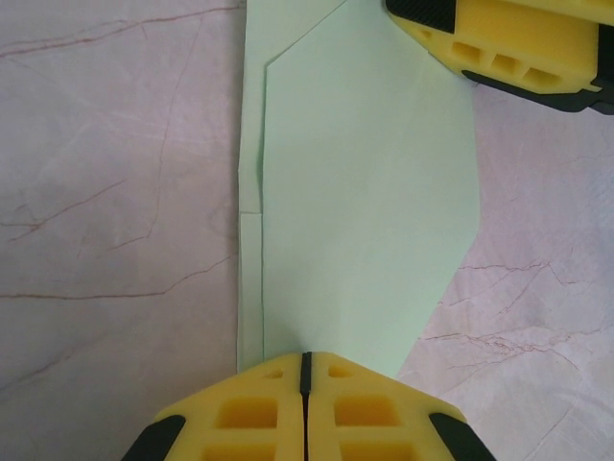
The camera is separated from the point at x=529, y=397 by 143 mm.
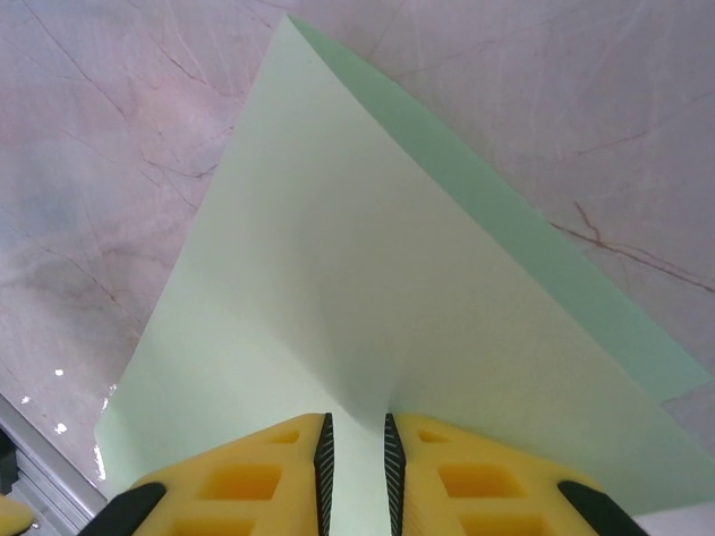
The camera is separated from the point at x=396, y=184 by 71 mm.
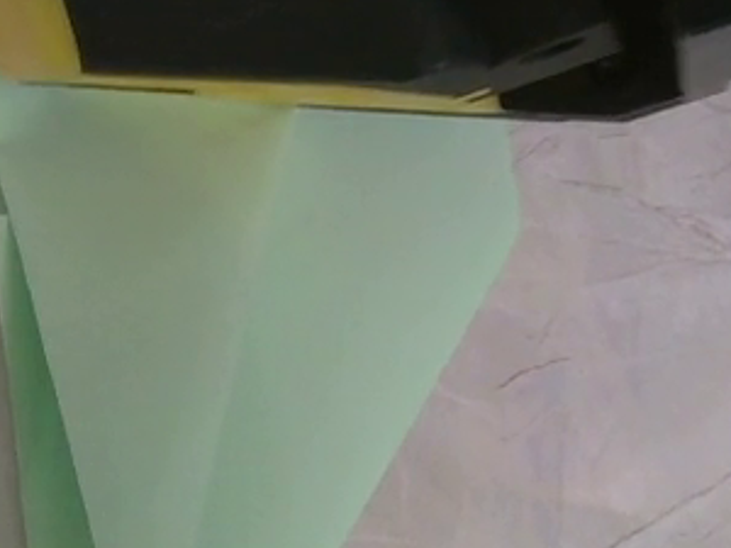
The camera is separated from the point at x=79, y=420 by 126 mm.
